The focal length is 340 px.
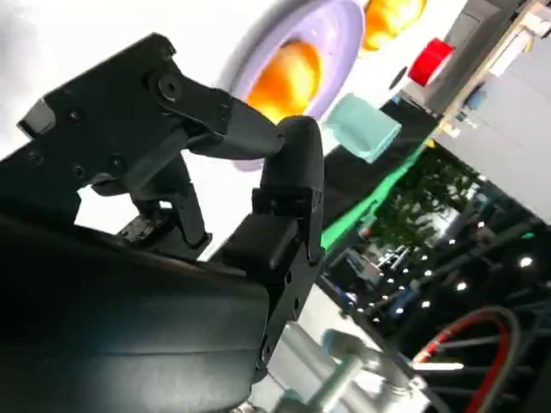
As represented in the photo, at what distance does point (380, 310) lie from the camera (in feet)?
17.650

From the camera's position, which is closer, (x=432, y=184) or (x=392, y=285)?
(x=432, y=184)

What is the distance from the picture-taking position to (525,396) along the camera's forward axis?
3.290 metres

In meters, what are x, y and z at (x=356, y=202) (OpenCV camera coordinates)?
(0.246, -0.022, 1.025)

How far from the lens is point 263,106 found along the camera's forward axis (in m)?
0.286

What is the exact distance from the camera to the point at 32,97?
17.1 centimetres

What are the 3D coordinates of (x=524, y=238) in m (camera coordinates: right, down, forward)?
(3.362, 0.393, 4.511)

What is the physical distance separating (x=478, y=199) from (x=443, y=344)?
2178 mm

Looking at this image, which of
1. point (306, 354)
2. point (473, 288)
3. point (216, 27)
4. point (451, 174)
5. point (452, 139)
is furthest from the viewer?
point (473, 288)

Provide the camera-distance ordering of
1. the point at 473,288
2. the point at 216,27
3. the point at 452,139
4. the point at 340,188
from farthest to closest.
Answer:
the point at 473,288
the point at 452,139
the point at 340,188
the point at 216,27

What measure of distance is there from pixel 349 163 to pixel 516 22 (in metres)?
1.270

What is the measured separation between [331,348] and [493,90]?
182.3cm

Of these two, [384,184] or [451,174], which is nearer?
[384,184]

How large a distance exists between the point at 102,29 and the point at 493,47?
2.060 m

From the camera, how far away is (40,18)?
15.0 cm

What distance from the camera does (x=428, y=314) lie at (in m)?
5.156

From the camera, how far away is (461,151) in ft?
8.039

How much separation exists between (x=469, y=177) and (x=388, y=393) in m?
3.359

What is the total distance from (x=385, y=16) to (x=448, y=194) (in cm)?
433.9

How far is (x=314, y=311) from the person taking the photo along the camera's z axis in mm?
1814

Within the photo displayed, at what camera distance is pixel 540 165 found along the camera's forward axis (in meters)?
2.165

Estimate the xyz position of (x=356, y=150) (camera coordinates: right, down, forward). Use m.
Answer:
(0.124, -0.091, 0.515)
